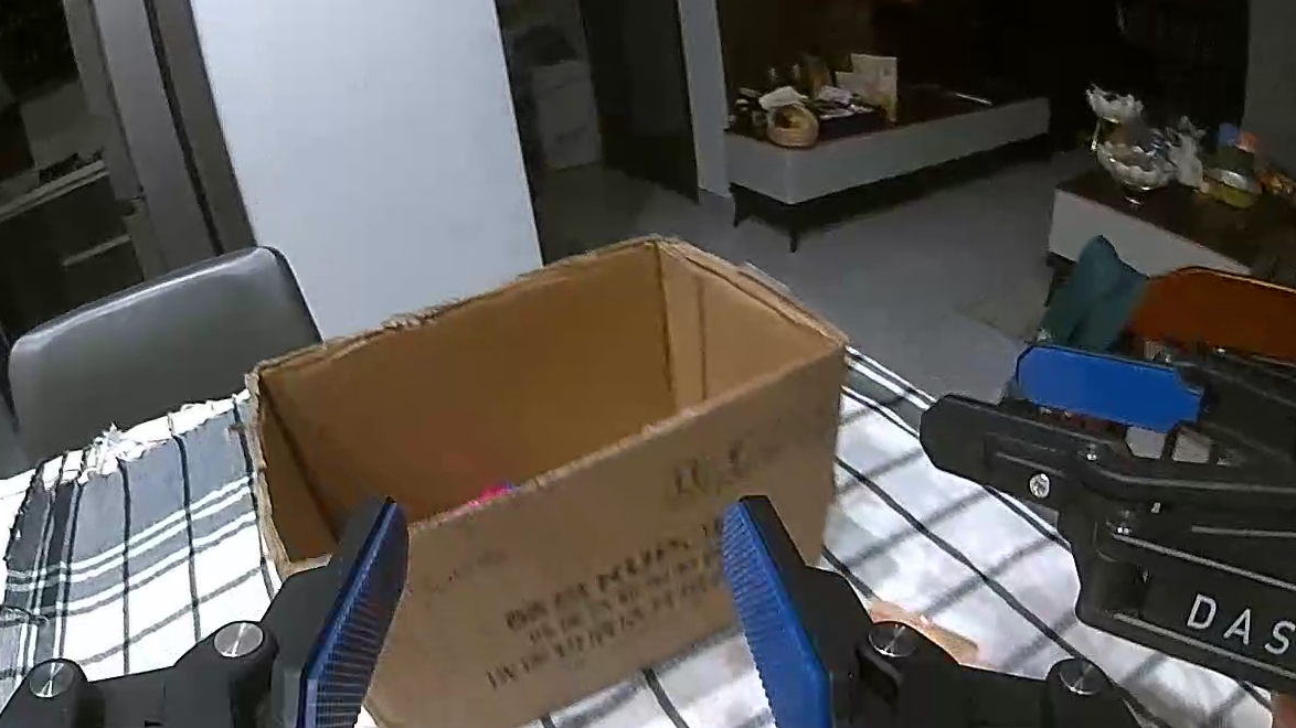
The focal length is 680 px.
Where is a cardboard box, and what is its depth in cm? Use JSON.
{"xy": [637, 385], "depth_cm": 40.4}
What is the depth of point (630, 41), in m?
2.956
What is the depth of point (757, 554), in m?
0.099
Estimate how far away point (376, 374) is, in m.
0.329
